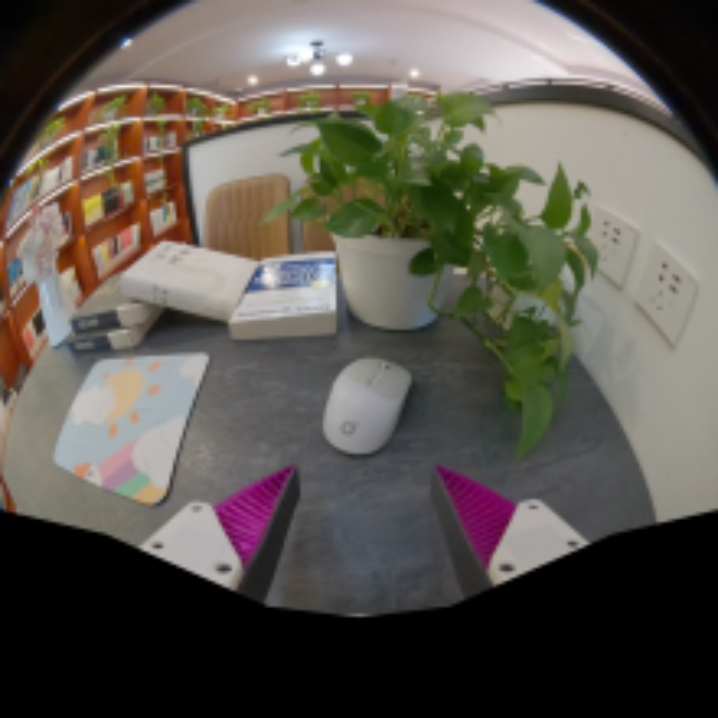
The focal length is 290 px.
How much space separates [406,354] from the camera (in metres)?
0.334

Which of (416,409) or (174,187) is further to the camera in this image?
(174,187)

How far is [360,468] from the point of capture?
22.5cm

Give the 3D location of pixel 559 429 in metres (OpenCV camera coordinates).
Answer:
(0.216, 0.076, 0.244)

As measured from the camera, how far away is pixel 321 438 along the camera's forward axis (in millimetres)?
247

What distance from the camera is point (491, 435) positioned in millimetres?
246

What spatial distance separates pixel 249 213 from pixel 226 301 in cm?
95.6

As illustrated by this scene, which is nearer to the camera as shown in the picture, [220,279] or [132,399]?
[132,399]

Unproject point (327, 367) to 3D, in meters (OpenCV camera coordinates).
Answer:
(-0.034, 0.009, 0.317)

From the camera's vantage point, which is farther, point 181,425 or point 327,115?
point 327,115

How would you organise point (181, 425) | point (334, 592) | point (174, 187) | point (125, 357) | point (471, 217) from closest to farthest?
point (334, 592)
point (471, 217)
point (181, 425)
point (125, 357)
point (174, 187)

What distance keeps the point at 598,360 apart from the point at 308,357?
39.8 centimetres

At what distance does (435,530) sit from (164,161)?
11.263ft

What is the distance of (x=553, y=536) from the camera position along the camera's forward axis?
0.212 feet

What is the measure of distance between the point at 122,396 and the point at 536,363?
0.474 m

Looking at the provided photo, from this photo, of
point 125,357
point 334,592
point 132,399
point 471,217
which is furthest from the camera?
point 125,357

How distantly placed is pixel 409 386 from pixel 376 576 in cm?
17.3

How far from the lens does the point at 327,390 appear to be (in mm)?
291

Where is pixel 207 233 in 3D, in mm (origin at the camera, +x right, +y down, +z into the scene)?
(-690, -571, 1072)

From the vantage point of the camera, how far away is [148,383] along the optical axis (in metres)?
0.288

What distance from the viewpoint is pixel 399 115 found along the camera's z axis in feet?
0.516

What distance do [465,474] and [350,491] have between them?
97mm

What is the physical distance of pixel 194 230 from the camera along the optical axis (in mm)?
1197
